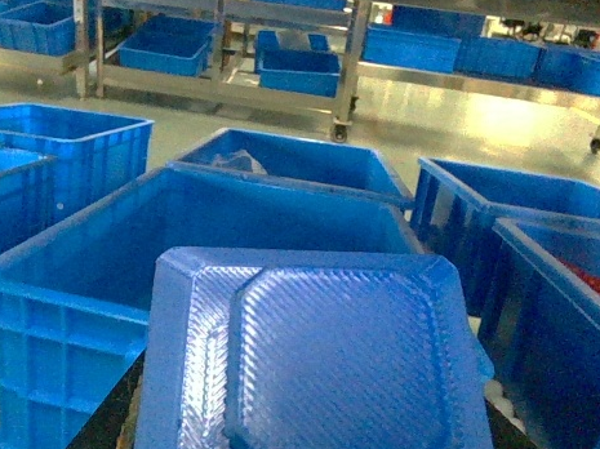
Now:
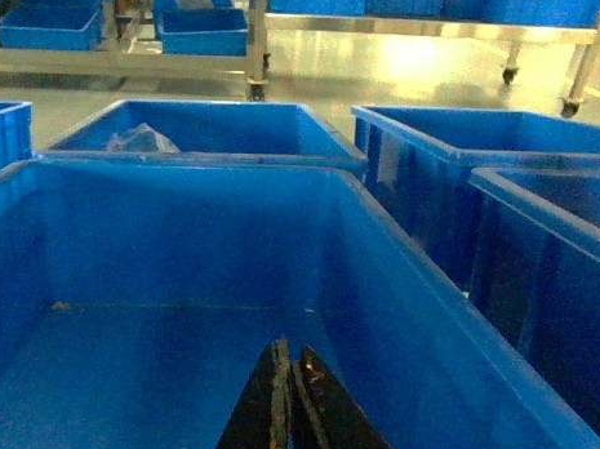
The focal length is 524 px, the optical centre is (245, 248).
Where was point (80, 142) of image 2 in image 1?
[194, 158]
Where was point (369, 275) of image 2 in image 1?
hidden
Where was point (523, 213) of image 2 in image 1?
[521, 253]
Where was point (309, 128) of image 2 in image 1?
[376, 170]
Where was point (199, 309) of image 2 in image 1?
hidden
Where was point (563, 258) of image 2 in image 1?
[541, 287]
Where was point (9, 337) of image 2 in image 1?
[136, 286]
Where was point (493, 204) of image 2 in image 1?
[506, 247]
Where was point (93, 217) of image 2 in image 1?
[202, 213]
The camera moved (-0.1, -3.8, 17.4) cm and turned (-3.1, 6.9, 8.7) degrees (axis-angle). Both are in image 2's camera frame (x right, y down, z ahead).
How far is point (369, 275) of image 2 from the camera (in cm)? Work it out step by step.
Match in image 1: hidden, so can't triangulate
Estimated depth ≈ 37.7 cm
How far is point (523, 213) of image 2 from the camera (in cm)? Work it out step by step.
Match in image 1: (521, 253)
Lens distortion: small
With the camera's turn undone = (521, 253) rotated by (3.1, -6.9, -8.7) degrees = (441, 190)
Shift in x = 441 − 523 = -82 px
Pixels from centre = 441 − 245 = 196 px
Depth = (focal length × move right − pixels from centre × move ahead) / shift = (524 × (-0.1) − 196 × 17.4) / (-82) = (-52.4 − 3410.4) / (-82) = -3462.8 / (-82) = 42.2 cm
